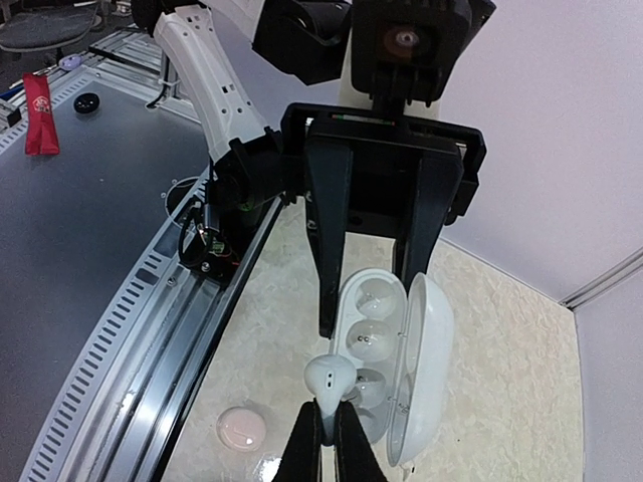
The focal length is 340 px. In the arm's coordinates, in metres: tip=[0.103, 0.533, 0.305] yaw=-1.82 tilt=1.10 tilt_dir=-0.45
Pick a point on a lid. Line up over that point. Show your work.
Lid: at (425, 346)
Going straight down, the gripper lands at: (327, 416)
Error right in the image ≈ 0.023 m
Error up in the image ≈ 0.017 m
Image right, in the arm's axes = (cos(yaw), sin(yaw)) = (cos(-1.82), sin(-1.82)) = (-0.247, -0.969)
Image up, in the arm's axes = (-sin(yaw), cos(yaw)) = (0.969, -0.247)
Move = error right × image right + error up × image up = 0.023 × (-0.247, -0.969) + 0.017 × (0.969, -0.247) = (0.011, -0.026) m
New position = tip + move = (0.103, 0.533) + (0.011, -0.026) = (0.114, 0.507) m
Distance to move = √(0.011² + (-0.026)²) = 0.028 m
Lined up before moving (within 0.02 m)? 0.028 ≥ 0.02, so no
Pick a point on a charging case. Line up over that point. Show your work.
Charging case: at (396, 335)
Going straight down, the gripper lands at: (327, 416)
Error right in the image ≈ 0.023 m
Error up in the image ≈ 0.026 m
Image right, in the arm's axes = (cos(yaw), sin(yaw)) = (cos(-1.82), sin(-1.82)) = (-0.247, -0.969)
Image up, in the arm's axes = (-sin(yaw), cos(yaw)) = (0.969, -0.247)
Move = error right × image right + error up × image up = 0.023 × (-0.247, -0.969) + 0.026 × (0.969, -0.247) = (0.020, -0.029) m
New position = tip + move = (0.103, 0.533) + (0.020, -0.029) = (0.123, 0.504) m
Distance to move = √(0.020² + (-0.029)²) = 0.035 m
Lined up before moving (within 0.02 m)? 0.035 ≥ 0.02, so no
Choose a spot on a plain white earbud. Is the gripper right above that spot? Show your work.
Plain white earbud: at (329, 374)
Going straight down, the gripper lands at: (327, 416)
Error right in the image ≈ -0.004 m
Error up in the image ≈ 0.010 m
Image right, in the arm's axes = (cos(yaw), sin(yaw)) = (cos(-1.82), sin(-1.82)) = (-0.247, -0.969)
Image up, in the arm's axes = (-sin(yaw), cos(yaw)) = (0.969, -0.247)
Move = error right × image right + error up × image up = -0.004 × (-0.247, -0.969) + 0.010 × (0.969, -0.247) = (0.011, 0.001) m
New position = tip + move = (0.103, 0.533) + (0.011, 0.001) = (0.114, 0.534) m
Distance to move = √(0.011² + 0.001²) = 0.011 m
Lined up (within 0.02 m)? 0.011 < 0.02, so yes
